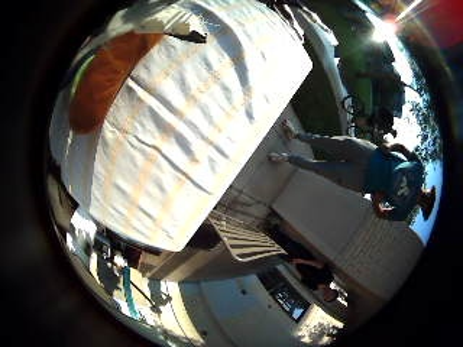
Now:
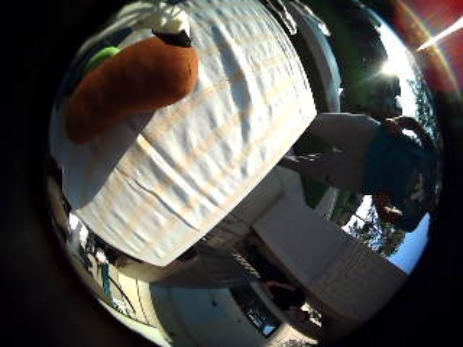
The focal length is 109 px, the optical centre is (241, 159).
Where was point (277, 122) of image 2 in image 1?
[273, 66]
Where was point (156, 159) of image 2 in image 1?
[156, 107]
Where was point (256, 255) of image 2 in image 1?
[279, 234]
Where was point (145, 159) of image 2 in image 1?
[145, 110]
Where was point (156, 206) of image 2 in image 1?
[160, 164]
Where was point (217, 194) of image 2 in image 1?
[225, 143]
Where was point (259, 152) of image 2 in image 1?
[262, 94]
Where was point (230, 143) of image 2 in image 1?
[230, 85]
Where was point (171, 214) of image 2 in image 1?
[177, 174]
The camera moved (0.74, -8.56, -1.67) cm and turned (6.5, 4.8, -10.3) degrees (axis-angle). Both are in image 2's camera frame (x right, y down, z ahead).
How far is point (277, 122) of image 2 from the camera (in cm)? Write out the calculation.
Match in image 1: (273, 66)
Lens distortion: too large to triangulate
Depth: about 23.6 cm
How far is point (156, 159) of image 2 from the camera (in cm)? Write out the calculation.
Match in image 1: (156, 107)
Lens distortion: too large to triangulate
Depth: about 14.1 cm
